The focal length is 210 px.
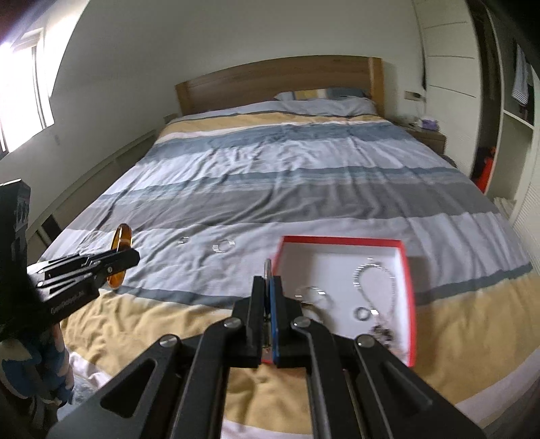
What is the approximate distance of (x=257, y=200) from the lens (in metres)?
0.525

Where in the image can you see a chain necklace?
(375, 270)

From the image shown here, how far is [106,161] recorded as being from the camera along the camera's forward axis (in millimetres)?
1325

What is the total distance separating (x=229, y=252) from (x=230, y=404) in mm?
275

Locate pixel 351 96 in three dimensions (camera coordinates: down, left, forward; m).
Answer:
(-1.003, -0.647, 1.261)

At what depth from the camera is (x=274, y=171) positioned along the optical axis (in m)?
0.647

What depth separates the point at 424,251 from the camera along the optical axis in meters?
0.301

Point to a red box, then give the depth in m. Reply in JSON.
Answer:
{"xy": [341, 239], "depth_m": 0.324}

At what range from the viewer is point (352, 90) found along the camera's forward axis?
4.259 ft

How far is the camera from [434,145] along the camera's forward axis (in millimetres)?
1181

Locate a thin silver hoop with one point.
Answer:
[267, 267]

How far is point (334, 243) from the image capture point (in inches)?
13.12

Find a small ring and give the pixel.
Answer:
[362,313]

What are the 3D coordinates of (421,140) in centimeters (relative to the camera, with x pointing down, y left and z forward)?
(-69.0, -123.5, 120.6)

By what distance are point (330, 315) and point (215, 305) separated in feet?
0.582

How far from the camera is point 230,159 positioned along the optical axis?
796 millimetres

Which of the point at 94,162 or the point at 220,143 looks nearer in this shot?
the point at 220,143

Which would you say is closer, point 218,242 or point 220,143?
point 218,242

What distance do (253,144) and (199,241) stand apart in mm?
646

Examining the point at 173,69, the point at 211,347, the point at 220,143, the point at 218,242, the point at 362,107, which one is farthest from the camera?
the point at 173,69

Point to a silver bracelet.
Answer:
(223,246)

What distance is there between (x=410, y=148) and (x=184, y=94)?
6.211ft
